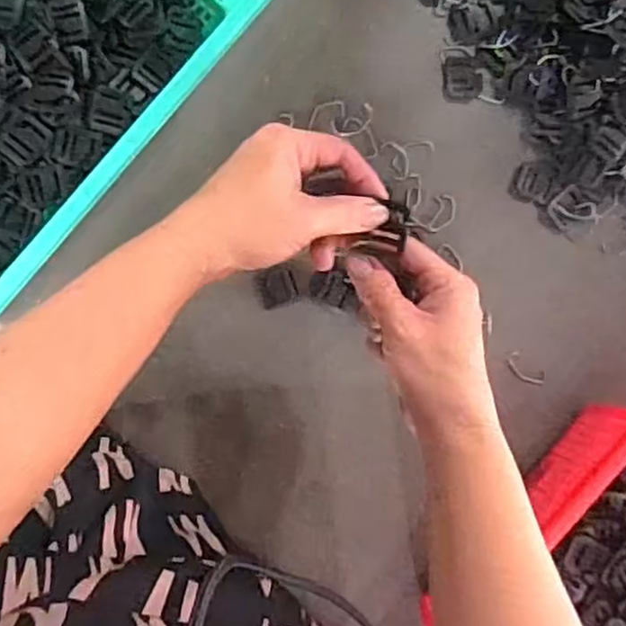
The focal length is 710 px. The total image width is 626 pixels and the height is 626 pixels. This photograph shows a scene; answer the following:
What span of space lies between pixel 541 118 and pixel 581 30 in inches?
2.96

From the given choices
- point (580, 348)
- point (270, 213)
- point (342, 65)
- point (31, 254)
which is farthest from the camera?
point (580, 348)

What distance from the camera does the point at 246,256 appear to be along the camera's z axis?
0.352 meters

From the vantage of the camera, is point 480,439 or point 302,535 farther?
point 302,535

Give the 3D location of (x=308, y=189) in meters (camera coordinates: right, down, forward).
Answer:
(-0.002, -0.068, 0.378)

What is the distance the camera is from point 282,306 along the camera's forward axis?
577mm

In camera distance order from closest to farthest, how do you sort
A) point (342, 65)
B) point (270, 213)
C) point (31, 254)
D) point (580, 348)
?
point (270, 213) < point (31, 254) < point (342, 65) < point (580, 348)

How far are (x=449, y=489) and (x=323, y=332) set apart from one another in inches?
8.77

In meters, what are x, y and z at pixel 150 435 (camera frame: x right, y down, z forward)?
(-0.128, 0.093, 0.568)

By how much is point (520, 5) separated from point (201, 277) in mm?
387

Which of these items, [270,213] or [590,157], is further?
[590,157]

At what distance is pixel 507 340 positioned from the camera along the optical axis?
60.6 centimetres

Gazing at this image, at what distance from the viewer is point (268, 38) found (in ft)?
1.784

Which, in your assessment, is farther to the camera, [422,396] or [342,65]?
[342,65]

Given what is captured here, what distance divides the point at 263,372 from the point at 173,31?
0.284 meters

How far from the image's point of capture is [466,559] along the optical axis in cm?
37.4

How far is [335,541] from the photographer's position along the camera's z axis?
602 mm

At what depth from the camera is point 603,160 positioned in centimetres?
58.8

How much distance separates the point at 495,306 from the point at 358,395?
134 mm

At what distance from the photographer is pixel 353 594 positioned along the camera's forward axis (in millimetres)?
599

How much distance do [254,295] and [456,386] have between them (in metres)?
0.230

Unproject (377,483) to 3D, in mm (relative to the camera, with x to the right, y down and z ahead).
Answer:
(49, 131, 597)

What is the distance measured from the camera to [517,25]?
563mm
